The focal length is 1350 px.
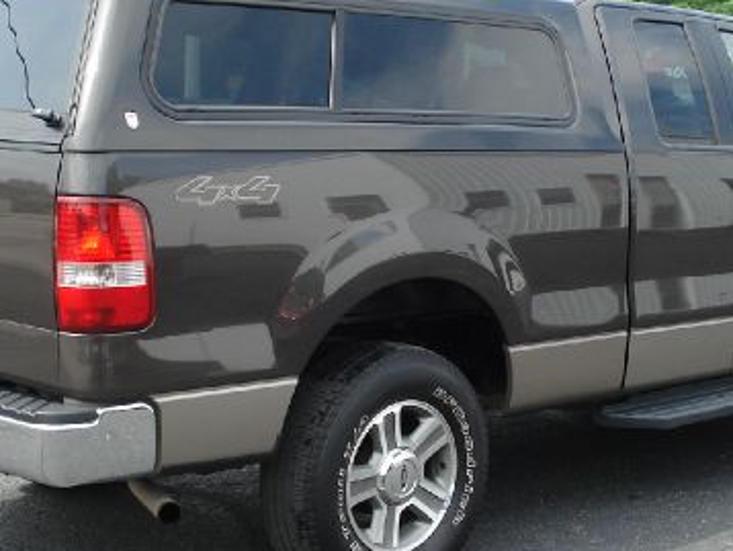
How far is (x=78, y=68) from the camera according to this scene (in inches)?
145

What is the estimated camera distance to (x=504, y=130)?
457cm

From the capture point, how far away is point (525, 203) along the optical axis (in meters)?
4.57

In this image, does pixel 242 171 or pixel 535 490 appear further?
pixel 535 490

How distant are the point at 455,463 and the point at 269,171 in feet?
3.99

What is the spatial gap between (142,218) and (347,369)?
0.90 metres

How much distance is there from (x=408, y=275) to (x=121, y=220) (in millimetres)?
1000

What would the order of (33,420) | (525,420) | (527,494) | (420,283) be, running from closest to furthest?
1. (33,420)
2. (420,283)
3. (527,494)
4. (525,420)

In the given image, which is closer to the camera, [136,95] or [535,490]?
[136,95]

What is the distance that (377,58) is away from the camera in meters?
4.32

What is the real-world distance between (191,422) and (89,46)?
1.07 metres

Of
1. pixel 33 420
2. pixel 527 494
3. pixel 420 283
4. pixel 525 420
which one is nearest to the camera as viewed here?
pixel 33 420

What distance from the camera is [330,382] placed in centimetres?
412

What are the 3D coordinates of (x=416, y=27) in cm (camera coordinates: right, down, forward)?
(17, -81, 445)

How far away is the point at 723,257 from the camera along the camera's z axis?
5.29 m

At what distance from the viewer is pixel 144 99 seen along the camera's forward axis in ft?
12.1

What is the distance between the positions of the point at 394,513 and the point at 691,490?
1.79m

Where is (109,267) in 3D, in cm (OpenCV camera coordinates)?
(-68, -2, 357)

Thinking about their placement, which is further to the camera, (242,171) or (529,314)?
(529,314)

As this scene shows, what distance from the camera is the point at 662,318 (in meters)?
5.08

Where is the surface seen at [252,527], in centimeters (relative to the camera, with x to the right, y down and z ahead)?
(-42, 93, 497)

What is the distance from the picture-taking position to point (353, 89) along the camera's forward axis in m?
4.22

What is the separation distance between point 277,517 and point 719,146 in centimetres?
242
